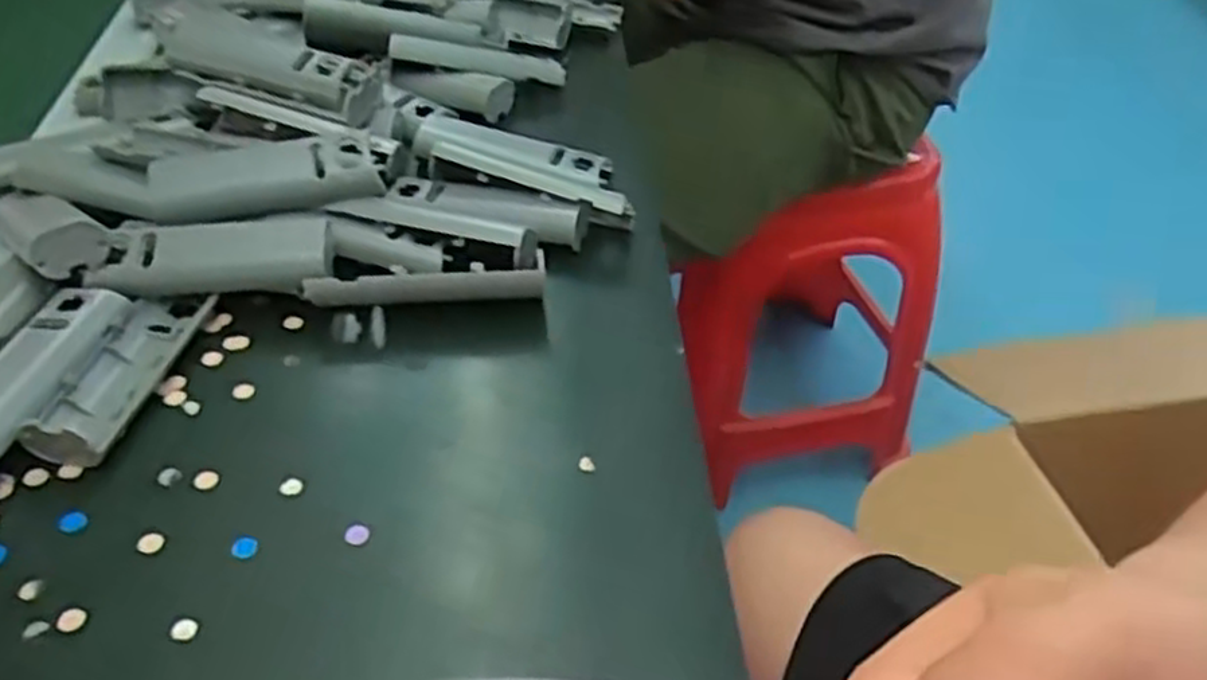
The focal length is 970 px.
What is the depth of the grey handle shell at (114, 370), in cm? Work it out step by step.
Opposite edges: (0, 456), (217, 296)
Real span ≈ 11.0 cm
Span in the image = √((217 − 0)² + (456 − 296)²) = 270 px
Distance from the camera = focal length × real span / span in the image = 970 × 11.0 / 270 = 39.5 cm
